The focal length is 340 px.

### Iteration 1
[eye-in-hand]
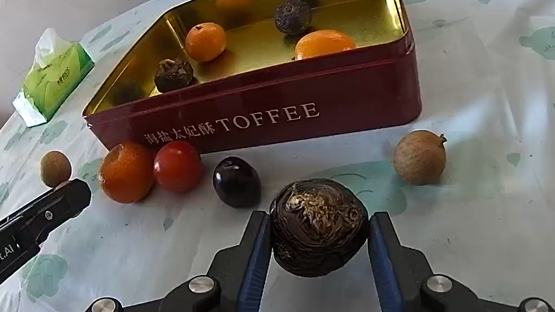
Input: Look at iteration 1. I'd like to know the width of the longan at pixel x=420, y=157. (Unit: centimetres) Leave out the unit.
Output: 2.5
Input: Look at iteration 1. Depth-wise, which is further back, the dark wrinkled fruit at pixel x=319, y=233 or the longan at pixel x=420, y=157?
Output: longan

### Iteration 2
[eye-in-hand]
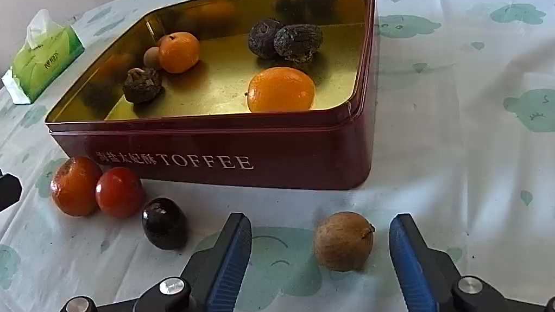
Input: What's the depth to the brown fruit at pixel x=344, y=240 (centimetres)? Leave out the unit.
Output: 12.9
